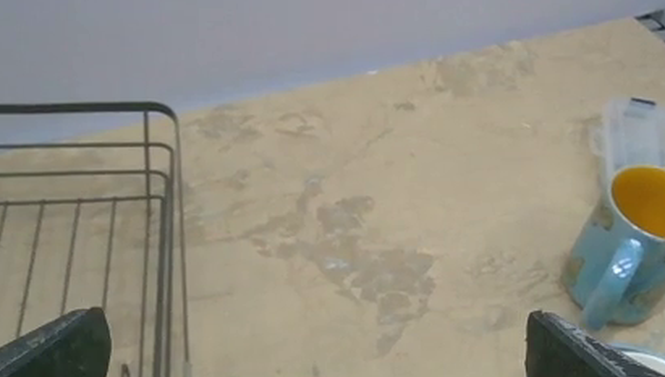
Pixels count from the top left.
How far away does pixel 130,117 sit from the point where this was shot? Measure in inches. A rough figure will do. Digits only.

29

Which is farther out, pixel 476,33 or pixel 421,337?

pixel 476,33

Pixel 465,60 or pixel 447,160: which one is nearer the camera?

pixel 447,160

